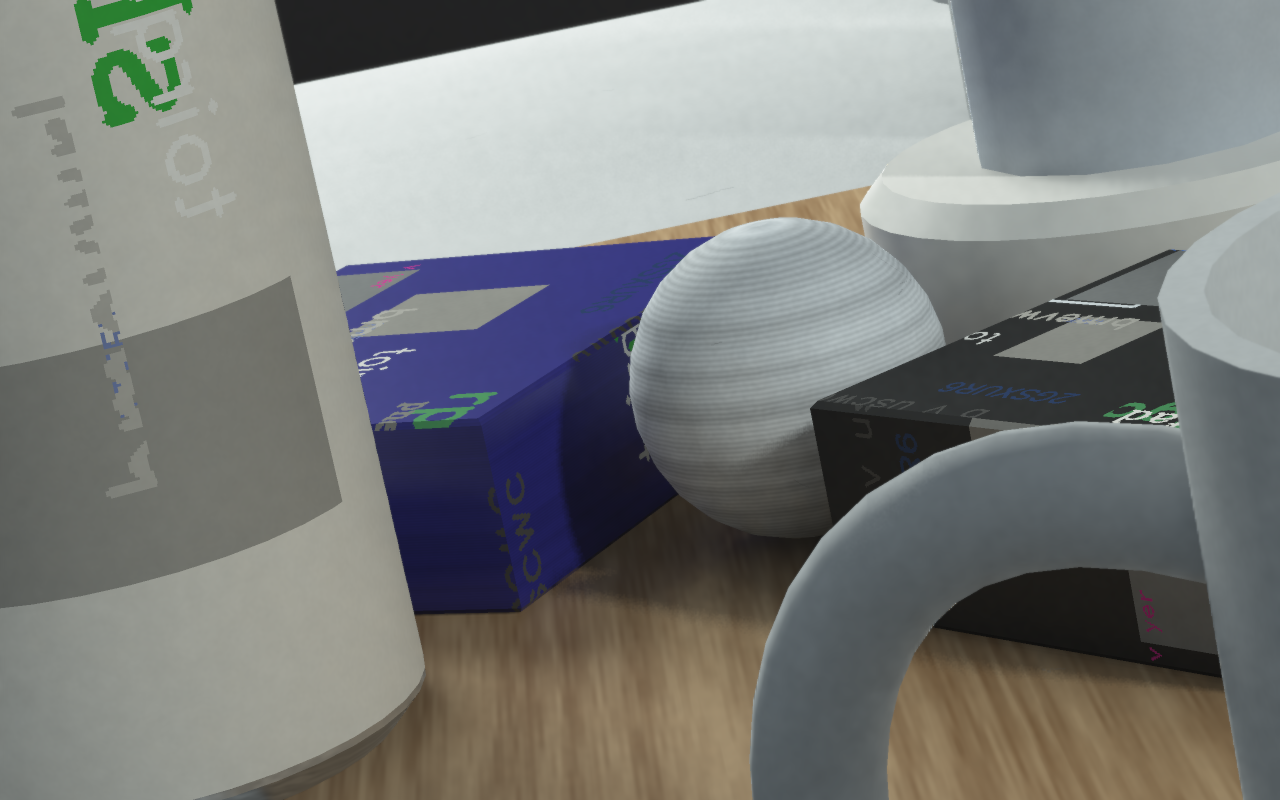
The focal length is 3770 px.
- Looking at this photo, what's the depth of the spot at x=172, y=454?
- Somewhere near 0.431m.
- distance from camera to the ball at x=767, y=363?
- Looks like 0.483m.
- Say the depth of the spot at x=366, y=55.
- About 4.627m.
- I want to know how far the spot at x=523, y=238 is from the camera.
- Around 0.732m.
